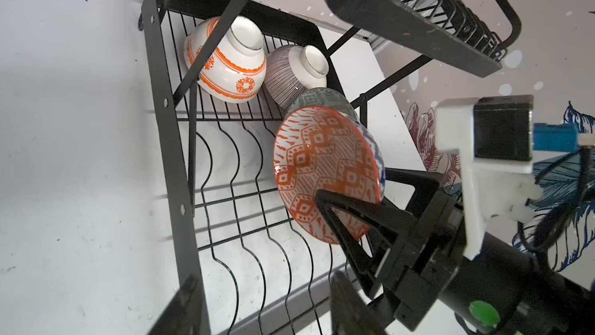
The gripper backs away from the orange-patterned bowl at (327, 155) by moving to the left.
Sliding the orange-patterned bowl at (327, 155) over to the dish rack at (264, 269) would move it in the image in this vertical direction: down.
